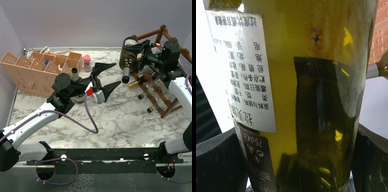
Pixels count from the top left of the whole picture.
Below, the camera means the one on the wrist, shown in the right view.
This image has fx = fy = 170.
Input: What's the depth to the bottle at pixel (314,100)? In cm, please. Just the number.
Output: 6.9
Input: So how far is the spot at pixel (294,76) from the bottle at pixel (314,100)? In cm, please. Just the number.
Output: 1.3
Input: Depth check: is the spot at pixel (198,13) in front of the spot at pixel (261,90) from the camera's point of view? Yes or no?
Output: no
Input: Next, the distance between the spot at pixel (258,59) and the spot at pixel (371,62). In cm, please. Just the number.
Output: 37.8
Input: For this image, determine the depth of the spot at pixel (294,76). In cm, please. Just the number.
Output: 6.5
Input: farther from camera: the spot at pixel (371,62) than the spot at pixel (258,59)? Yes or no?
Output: yes
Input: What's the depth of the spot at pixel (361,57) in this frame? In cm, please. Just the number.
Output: 7.1
